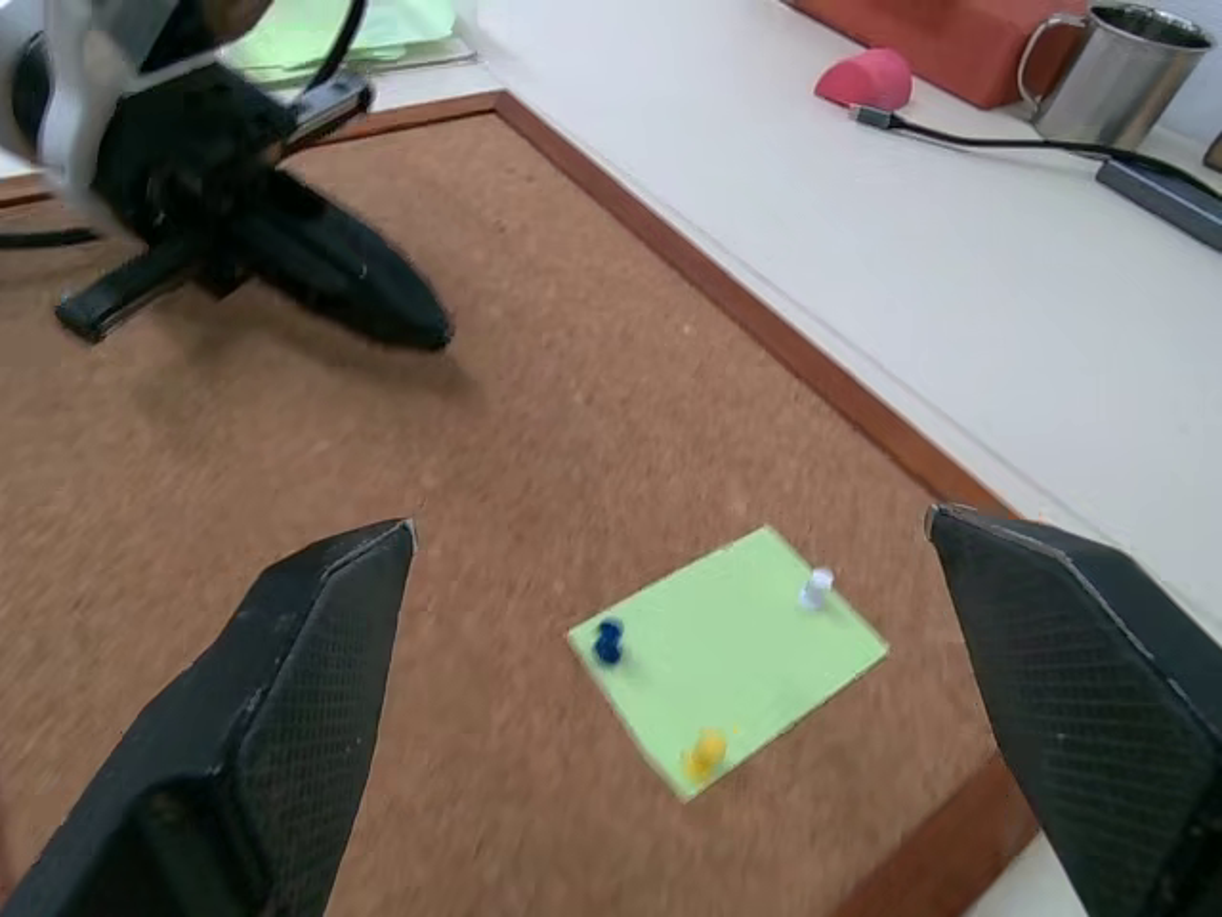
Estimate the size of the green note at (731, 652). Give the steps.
Actual span ≈ 5.1 cm
Edge pixels: (676, 572), (785, 729)
Apparent span = √((785 - 676)² + (729 - 572)²) = 191 px
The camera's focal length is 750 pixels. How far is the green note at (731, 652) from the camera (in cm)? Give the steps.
Depth = focal length × actual span / apparent span = 750 × 5.1 / 191 = 20.0 cm
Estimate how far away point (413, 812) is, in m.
0.165
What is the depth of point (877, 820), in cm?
17.7
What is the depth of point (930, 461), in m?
0.259
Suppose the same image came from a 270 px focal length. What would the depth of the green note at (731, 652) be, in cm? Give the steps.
Depth = focal length × actual span / apparent span = 270 × 5.1 / 191 = 7.2 cm
